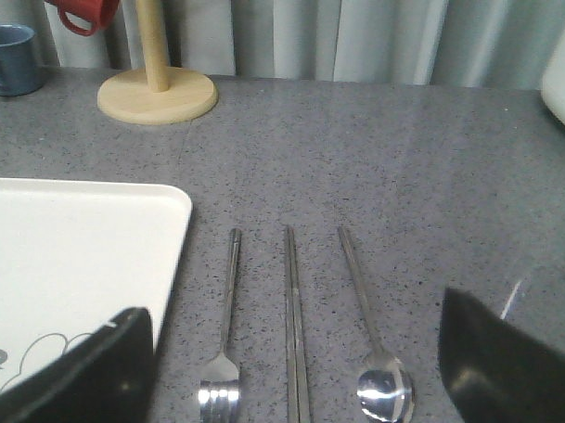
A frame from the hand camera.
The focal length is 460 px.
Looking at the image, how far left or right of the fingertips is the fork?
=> 49 mm to the left.
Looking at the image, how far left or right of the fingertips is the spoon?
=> 57 mm to the right.
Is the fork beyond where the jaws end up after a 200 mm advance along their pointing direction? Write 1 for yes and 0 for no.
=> 0
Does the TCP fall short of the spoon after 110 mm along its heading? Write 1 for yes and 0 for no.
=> 1
